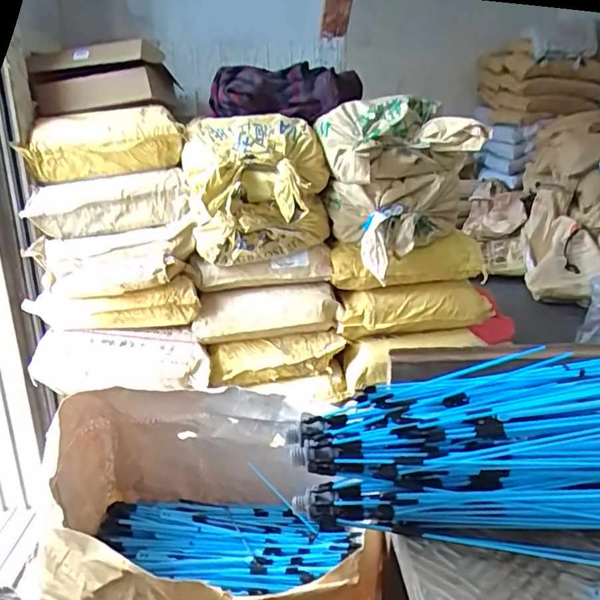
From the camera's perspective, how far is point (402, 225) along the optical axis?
127.1 cm

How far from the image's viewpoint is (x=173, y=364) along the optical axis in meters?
1.386

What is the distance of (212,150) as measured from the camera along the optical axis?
1266mm

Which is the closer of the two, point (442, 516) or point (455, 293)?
point (442, 516)

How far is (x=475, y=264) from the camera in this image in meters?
1.383

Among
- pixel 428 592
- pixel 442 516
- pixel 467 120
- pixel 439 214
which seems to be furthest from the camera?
pixel 439 214

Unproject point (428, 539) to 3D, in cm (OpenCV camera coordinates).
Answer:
(9.7, 18.1, 39.2)

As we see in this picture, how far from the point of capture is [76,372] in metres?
1.369

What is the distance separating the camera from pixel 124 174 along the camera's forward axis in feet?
4.269

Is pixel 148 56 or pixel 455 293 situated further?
pixel 455 293

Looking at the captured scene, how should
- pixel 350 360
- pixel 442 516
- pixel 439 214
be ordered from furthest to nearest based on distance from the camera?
pixel 350 360 → pixel 439 214 → pixel 442 516

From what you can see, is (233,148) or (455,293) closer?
(233,148)

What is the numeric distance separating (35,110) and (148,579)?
4.078 feet

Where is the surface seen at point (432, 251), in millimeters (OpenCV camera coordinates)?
(350, -127, 1371)

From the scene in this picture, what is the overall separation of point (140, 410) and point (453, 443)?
488mm

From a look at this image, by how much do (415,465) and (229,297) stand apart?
106.8 centimetres

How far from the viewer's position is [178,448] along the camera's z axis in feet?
2.542

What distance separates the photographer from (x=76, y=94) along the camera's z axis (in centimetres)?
127.9

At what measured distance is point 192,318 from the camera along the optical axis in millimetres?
1368

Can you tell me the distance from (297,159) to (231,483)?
2.620ft

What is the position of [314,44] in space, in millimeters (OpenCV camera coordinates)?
(43, -770, 1568)

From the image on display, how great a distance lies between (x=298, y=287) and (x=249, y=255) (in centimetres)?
15.8

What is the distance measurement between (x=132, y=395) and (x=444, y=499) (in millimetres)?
482
